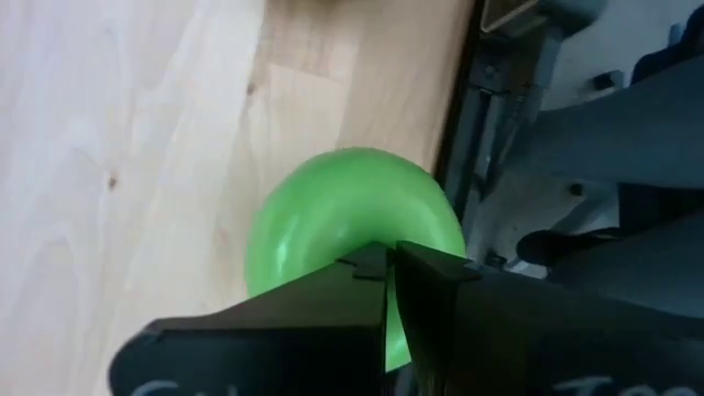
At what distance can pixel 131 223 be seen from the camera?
0.166 m

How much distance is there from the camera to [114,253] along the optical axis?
16.7cm

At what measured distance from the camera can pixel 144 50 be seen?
0.521 ft

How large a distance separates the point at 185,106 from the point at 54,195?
0.240ft

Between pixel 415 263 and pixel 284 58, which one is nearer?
pixel 415 263

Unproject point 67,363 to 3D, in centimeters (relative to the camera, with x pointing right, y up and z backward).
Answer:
(-14.0, -7.9, -17.1)

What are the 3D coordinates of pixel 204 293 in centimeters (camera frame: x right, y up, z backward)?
(-7.3, -4.5, -17.2)

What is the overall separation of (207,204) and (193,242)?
2.0 centimetres

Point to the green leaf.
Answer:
[363,237]

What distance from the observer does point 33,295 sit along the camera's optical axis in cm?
16.7

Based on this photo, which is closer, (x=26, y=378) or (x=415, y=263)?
(x=415, y=263)

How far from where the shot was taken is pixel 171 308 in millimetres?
172

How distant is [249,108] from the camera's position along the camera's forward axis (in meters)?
0.165

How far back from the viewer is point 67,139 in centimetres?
16.0

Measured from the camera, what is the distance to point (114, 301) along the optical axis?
16.9 centimetres

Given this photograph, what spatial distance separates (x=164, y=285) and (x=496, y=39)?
19.4 centimetres
